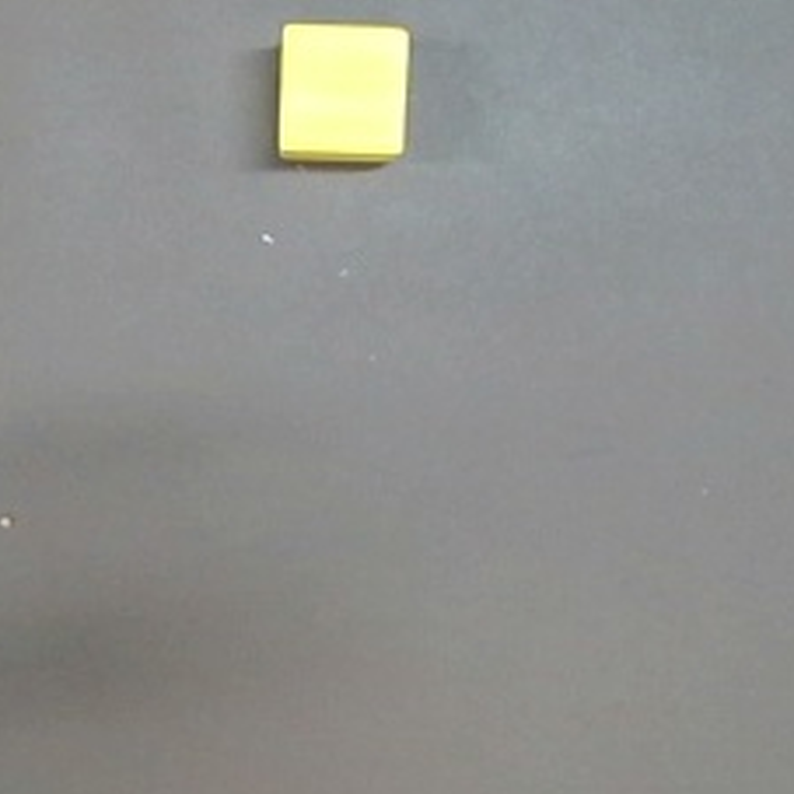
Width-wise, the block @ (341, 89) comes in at 0.052 m.
